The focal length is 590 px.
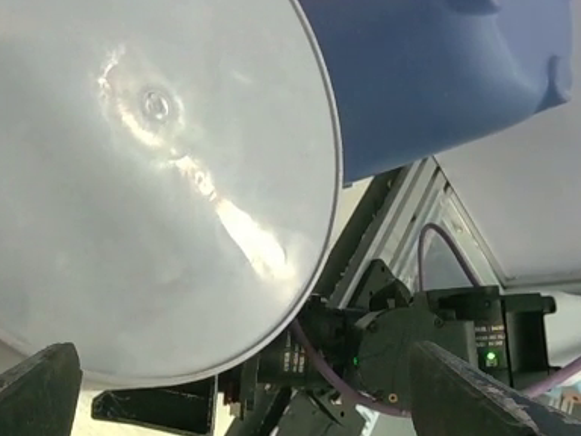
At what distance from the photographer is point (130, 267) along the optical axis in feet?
0.615

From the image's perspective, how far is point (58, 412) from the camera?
12.4 centimetres

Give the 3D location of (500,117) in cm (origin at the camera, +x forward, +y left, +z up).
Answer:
(47.7, -16.1, 7.7)

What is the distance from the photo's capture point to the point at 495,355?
1.249 ft

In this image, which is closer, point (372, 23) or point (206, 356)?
point (206, 356)

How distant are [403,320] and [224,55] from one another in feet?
0.569

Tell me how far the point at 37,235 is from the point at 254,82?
0.110 metres

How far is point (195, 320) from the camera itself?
201 mm

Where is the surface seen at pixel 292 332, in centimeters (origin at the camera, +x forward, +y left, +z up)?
(38.2, -0.1, -7.5)

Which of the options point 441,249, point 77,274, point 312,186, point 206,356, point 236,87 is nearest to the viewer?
point 77,274

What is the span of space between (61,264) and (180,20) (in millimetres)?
101

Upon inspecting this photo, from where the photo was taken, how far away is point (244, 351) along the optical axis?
0.214 metres

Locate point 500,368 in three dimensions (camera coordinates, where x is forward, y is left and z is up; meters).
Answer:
(0.380, -0.134, -0.097)

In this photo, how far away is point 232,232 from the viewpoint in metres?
0.218

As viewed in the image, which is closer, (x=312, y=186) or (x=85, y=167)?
(x=85, y=167)

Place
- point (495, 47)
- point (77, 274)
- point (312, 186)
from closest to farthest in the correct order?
point (77, 274), point (312, 186), point (495, 47)

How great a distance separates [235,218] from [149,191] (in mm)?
37

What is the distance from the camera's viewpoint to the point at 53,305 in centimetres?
16.8

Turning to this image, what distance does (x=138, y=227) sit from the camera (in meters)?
0.191

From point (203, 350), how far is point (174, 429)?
0.553 ft

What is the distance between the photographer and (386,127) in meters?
0.505

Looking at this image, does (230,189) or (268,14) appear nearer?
(230,189)

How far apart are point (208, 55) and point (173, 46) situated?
0.016 meters
